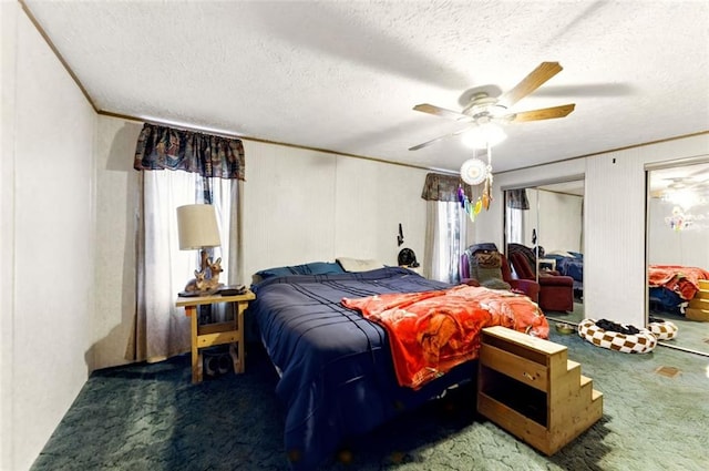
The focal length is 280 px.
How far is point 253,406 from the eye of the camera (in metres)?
2.00

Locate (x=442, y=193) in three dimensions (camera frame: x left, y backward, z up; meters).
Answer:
(-1.47, -4.73, 0.70)

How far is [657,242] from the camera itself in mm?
3432

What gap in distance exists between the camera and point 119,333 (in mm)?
2607

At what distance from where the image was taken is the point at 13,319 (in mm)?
1301

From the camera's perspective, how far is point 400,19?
142cm

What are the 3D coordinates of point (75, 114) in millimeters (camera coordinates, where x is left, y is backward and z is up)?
(2012, -2041, 872)

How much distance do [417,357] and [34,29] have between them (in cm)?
270

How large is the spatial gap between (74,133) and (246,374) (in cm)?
226

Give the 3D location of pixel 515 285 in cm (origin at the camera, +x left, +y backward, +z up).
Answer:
(-241, -423, -75)

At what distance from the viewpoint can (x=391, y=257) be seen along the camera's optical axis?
434 centimetres

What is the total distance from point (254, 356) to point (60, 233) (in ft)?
5.99

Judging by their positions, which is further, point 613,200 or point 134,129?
point 613,200

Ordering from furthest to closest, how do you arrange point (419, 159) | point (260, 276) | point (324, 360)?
1. point (419, 159)
2. point (260, 276)
3. point (324, 360)

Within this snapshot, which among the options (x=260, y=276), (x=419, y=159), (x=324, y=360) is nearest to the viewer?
(x=324, y=360)

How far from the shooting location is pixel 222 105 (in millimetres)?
2434

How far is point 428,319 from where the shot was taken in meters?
1.76

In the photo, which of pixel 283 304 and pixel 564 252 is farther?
pixel 564 252

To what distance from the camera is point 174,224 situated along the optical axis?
9.23ft

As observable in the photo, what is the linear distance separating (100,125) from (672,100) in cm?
486

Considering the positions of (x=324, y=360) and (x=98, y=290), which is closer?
(x=324, y=360)

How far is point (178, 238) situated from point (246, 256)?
2.64 feet

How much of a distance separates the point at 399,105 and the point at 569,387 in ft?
7.55
